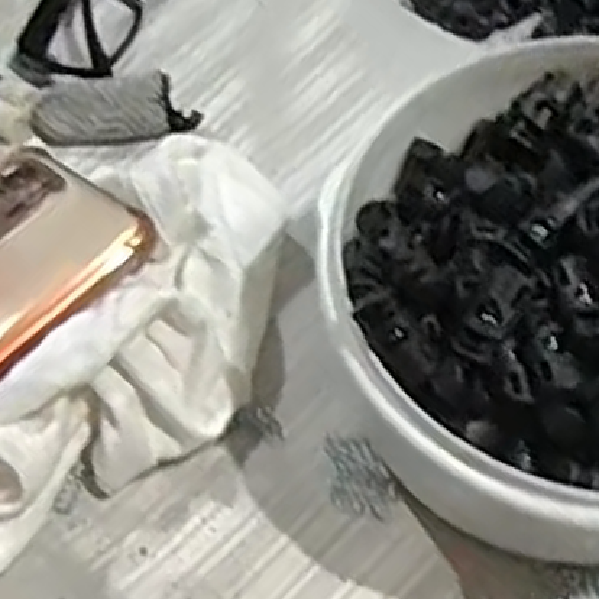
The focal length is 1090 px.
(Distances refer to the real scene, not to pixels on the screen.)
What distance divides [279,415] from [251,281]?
0.159ft

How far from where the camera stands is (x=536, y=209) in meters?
0.310

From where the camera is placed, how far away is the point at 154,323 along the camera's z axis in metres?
0.348

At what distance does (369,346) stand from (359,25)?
211 millimetres

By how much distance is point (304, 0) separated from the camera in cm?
46.8

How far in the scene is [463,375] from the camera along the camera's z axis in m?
0.292

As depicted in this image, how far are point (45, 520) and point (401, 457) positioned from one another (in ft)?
0.385

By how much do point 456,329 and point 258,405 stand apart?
0.311 ft

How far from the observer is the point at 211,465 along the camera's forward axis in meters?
0.358

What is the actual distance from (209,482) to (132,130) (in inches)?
5.83

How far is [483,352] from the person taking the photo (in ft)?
0.958

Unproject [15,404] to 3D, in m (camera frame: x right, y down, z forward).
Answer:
(-0.088, 0.033, 0.332)

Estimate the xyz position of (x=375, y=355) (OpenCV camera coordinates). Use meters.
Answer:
(0.020, 0.015, 0.292)

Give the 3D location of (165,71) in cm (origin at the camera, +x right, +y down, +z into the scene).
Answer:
(-5.3, -8.9, 43.1)

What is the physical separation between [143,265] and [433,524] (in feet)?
0.419

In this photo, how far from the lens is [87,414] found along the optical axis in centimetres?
35.5

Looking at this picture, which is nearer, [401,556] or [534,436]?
[534,436]

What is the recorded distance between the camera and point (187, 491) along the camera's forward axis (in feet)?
1.161

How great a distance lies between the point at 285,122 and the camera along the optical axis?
43.6 centimetres
